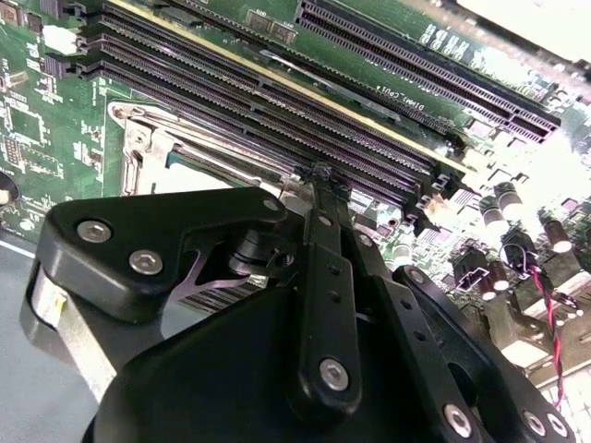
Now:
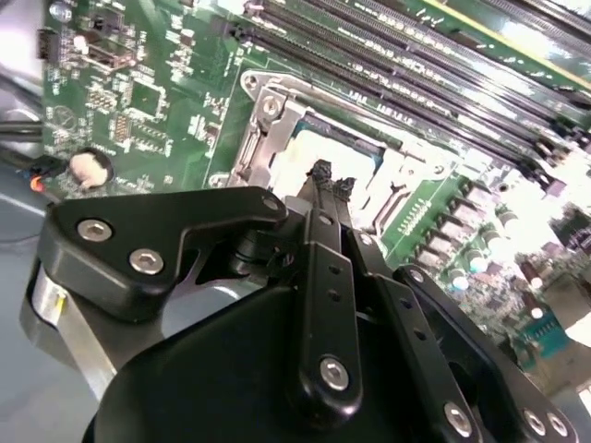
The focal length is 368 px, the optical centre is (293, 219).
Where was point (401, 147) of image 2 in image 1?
[279, 179]
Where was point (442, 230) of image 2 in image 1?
hidden
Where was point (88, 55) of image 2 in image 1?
out of view
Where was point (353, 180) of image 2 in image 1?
hidden
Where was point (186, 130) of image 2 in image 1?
[73, 155]
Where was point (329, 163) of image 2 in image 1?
hidden
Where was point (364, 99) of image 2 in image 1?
[231, 132]
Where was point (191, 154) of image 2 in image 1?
[84, 178]
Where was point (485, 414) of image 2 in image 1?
on the gripper
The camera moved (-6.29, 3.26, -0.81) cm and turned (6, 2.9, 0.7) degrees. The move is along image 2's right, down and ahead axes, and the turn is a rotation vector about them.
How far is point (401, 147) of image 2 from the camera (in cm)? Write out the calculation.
In image 1: (279, 179)
Lens distortion: small
Corrected for the turn = (279, 179) rotated by (-6, -2.9, -0.7) degrees = (260, 218)
Shift in x = 260 − 401 = -141 px
Pixels from centre = 260 − 293 = -33 px
Depth = (focal length × move right − pixels from centre × move ahead) / shift = (368 × (-6.29) − (-33) × (-0.81)) / (-141) = (-2314.72 − 26.73) / (-141) = -2341.45 / (-141) = 16.6 cm
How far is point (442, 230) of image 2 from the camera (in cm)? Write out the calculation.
In image 1: hidden, so can't triangulate
Depth by eye ≈ 18.0 cm
